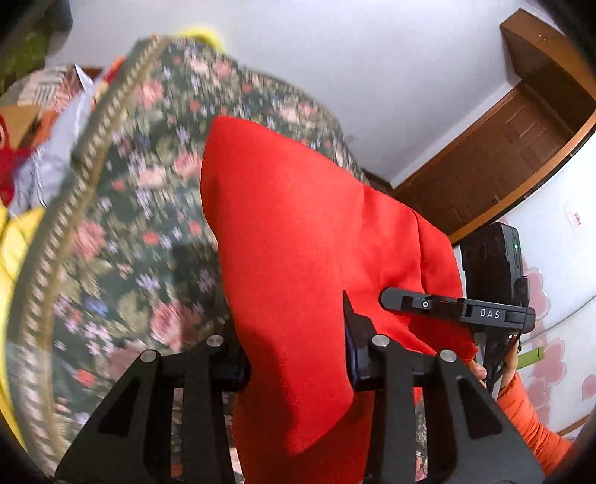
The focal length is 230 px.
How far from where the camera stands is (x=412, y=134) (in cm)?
167.3

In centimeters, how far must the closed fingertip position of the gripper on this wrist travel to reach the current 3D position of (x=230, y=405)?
14.9

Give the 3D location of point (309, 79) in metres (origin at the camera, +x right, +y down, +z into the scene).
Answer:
(0.070, -0.965, 1.123)

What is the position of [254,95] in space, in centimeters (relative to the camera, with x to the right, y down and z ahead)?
(-10.3, -34.8, 46.1)

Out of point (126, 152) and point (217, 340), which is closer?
point (217, 340)

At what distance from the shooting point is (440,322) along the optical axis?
14.3 centimetres

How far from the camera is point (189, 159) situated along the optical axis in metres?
0.338

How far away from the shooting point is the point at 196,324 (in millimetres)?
225

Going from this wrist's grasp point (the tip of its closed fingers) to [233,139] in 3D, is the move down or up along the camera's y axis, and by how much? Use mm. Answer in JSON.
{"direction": "up", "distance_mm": 85}

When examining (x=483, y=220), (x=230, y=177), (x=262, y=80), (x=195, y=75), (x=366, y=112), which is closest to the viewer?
(x=230, y=177)

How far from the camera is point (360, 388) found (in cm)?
6.3

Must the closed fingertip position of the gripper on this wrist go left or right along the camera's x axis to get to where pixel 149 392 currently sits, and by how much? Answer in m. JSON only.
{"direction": "left", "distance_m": 0.047}

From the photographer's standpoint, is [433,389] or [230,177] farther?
[230,177]

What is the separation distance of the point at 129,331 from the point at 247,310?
0.198m

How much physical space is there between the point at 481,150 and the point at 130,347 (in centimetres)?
234.0

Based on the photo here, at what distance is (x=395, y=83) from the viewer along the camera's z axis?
46.84 inches

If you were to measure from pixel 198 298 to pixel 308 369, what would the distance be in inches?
8.51

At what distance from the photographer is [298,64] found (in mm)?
1013

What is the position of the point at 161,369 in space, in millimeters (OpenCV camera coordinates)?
(-50, 47, 63)

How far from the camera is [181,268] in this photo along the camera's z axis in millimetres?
248

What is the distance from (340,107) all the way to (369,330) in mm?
1598

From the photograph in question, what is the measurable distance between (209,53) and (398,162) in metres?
2.039

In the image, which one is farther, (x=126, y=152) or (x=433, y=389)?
(x=126, y=152)

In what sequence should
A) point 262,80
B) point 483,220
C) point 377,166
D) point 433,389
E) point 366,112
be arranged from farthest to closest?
point 377,166 → point 366,112 → point 483,220 → point 262,80 → point 433,389

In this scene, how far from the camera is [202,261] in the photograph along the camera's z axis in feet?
0.874

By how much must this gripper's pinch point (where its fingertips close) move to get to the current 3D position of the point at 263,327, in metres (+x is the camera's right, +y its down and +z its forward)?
(-0.011, -0.007, -0.061)

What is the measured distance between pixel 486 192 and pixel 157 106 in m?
2.084
